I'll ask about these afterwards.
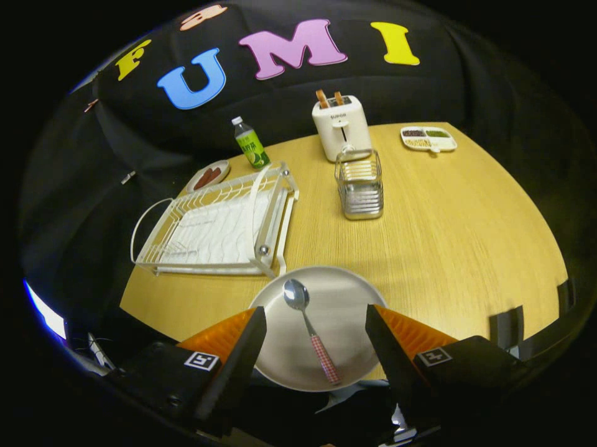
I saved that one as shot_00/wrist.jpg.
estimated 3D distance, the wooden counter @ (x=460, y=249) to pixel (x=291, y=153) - 22.7 inches
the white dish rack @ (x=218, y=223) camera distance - 18.7 inches
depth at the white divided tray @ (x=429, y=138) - 17.0 inches
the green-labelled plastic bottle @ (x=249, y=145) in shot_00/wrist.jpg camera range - 21.2 inches
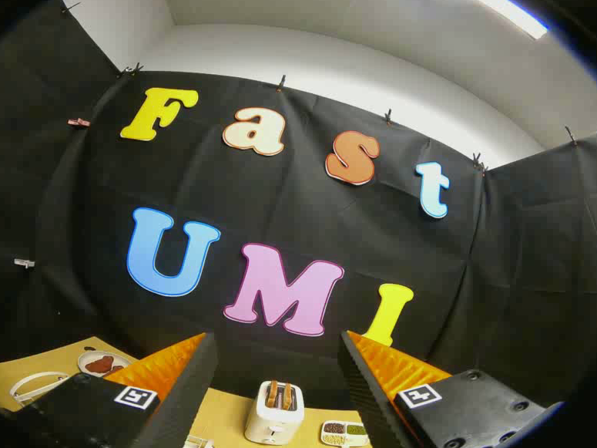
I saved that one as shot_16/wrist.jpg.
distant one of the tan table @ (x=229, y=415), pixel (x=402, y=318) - pixel (x=402, y=318)
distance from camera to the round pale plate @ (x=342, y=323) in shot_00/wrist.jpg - 8.6 inches
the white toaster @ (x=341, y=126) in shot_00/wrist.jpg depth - 15.3 inches
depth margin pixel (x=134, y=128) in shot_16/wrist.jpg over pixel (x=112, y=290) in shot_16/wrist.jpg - 4.4 inches
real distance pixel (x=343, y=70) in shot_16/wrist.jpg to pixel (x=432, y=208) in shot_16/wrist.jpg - 36.7 inches
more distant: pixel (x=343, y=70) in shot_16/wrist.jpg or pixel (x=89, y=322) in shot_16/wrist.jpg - pixel (x=343, y=70) in shot_16/wrist.jpg
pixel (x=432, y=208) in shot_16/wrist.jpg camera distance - 37.5 inches
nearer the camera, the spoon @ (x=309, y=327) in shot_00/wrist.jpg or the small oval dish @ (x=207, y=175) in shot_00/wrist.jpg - the spoon
